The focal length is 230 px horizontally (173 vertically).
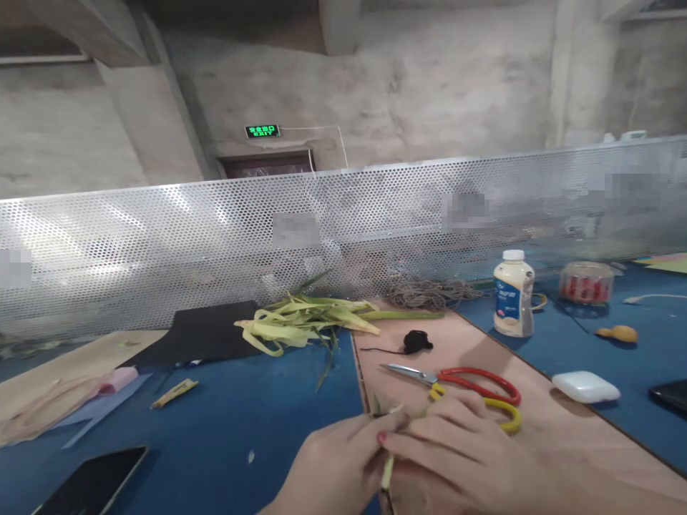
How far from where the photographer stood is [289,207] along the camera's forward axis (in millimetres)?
600

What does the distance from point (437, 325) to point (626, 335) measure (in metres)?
0.306

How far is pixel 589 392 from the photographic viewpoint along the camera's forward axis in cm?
27.3

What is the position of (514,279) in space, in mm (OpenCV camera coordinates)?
(305, 52, 386)

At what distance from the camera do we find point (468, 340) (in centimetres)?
43.0

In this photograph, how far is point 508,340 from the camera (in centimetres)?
41.3

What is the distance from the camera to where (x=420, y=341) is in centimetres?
41.9

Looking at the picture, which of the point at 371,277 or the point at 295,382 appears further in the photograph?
the point at 371,277

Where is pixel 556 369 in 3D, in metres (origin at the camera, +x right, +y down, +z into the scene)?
(0.321, 0.224, 0.323)

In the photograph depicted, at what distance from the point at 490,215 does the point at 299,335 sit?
66.4cm

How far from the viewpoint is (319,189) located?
593 millimetres

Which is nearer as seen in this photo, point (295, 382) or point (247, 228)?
point (295, 382)

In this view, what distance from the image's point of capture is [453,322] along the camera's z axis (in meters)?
0.502

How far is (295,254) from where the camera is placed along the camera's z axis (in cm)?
64.2

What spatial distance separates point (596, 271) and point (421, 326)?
43.1cm

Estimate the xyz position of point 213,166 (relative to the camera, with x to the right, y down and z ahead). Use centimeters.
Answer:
(-126.0, -118.4, 225.5)

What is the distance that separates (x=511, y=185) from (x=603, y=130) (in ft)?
8.959

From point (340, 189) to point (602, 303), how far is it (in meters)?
0.725

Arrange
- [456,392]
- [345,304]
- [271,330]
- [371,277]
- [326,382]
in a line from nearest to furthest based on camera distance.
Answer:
[456,392] → [326,382] → [271,330] → [345,304] → [371,277]

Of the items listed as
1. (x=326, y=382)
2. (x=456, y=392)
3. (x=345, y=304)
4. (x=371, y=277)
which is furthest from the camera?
(x=371, y=277)

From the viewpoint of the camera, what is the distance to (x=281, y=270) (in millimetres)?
656

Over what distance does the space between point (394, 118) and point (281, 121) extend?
3.606ft

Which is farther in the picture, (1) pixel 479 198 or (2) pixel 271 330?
(1) pixel 479 198
